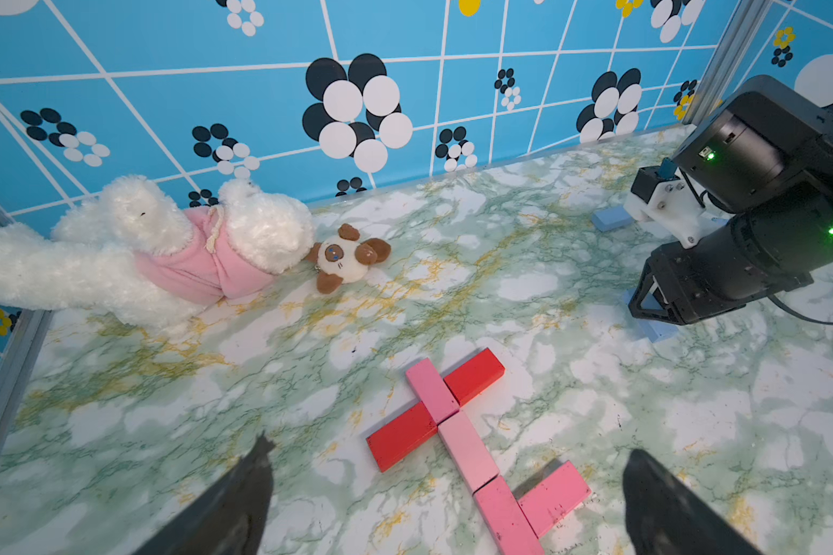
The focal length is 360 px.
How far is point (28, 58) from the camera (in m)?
0.37
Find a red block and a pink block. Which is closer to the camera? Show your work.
Red block: pixel (476, 373), depth ~ 38.3 cm
Pink block: pixel (554, 496), depth ~ 31.1 cm
Comparison: 31.1 < 38.3
Closer: pink block
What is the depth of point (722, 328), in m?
0.44
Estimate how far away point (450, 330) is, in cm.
43.1
